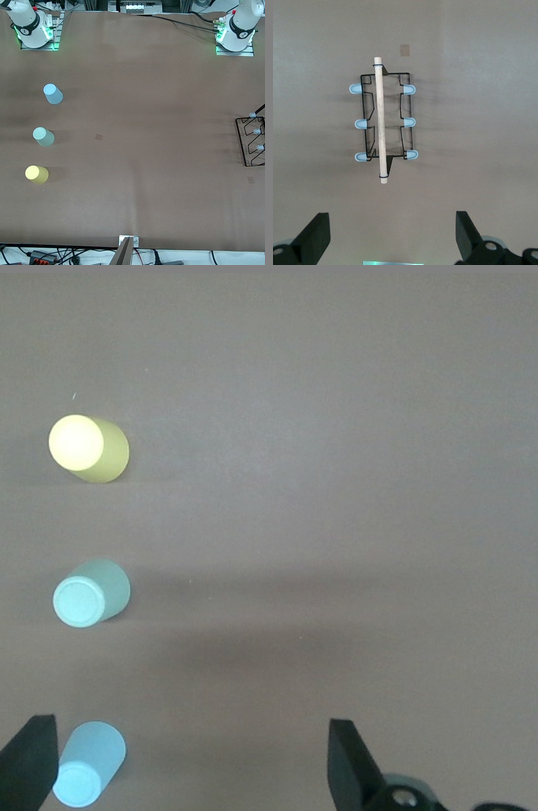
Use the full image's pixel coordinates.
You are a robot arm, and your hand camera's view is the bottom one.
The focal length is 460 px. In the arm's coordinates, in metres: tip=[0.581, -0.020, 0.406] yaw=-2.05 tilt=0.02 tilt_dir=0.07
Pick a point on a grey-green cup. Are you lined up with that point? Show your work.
Grey-green cup: at (91, 594)
Where the gripper would land: (219, 578)
Offset right in the image: about -0.133 m
Offset up in the image: about -0.004 m
Image right, in the arm's axes = (cos(yaw), sin(yaw)) = (cos(-2.05), sin(-2.05)) = (-0.461, -0.887)
Image up, in the arm's axes = (-sin(yaw), cos(yaw)) = (0.887, -0.461)
Move = offset right * image right + offset up * image up = -0.133 * (-0.461, -0.887) + (-0.004) * (0.887, -0.461) = (0.058, 0.120) m
Goal = tip + move = (0.581, -0.020) + (0.058, 0.120) = (0.639, 0.100) m
Length of the move = sqrt(0.058^2 + 0.120^2) = 0.133 m
Lined up (within 0.02 m)? 0.133 >= 0.02, so no
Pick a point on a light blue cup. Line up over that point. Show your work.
Light blue cup: at (87, 763)
Where the gripper would land: (219, 578)
Offset right in the image: about -0.149 m
Offset up in the image: about -0.197 m
Image right, in the arm's axes = (cos(yaw), sin(yaw)) = (cos(-2.05), sin(-2.05)) = (-0.461, -0.887)
Image up, in the arm's axes = (-sin(yaw), cos(yaw)) = (0.887, -0.461)
Move = offset right * image right + offset up * image up = -0.149 * (-0.461, -0.887) + (-0.197) * (0.887, -0.461) = (-0.106, 0.223) m
Goal = tip + move = (0.581, -0.020) + (-0.106, 0.223) = (0.475, 0.203) m
Length of the move = sqrt((-0.106)^2 + 0.223^2) = 0.247 m
Lined up already (within 0.02 m)? 0.247 >= 0.02, so no
